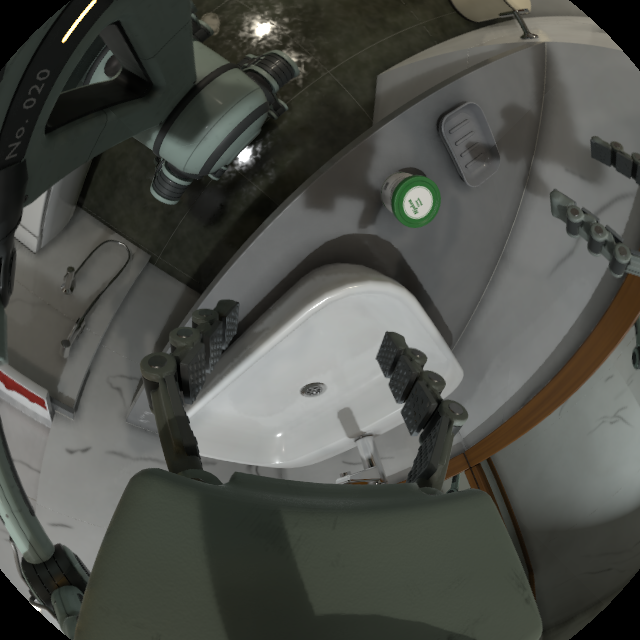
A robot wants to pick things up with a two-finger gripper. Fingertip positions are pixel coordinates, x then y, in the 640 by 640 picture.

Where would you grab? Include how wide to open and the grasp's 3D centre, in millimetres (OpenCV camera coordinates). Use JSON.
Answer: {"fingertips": [[390, 223], [420, 167]], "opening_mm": 90, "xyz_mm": [114, -165, 282]}

